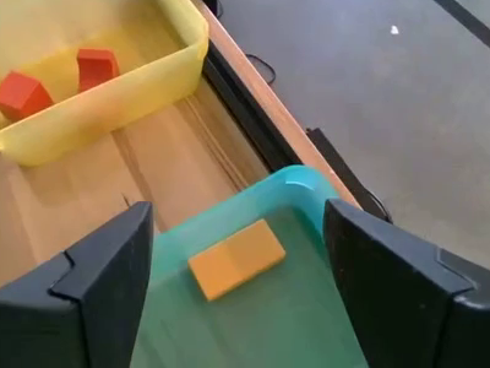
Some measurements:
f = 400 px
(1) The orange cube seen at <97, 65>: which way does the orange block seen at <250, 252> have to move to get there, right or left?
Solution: left
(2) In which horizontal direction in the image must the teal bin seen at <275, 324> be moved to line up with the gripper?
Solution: left
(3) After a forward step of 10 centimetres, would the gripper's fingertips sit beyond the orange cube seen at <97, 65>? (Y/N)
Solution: N
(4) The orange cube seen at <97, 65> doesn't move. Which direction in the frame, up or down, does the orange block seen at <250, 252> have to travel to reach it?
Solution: up
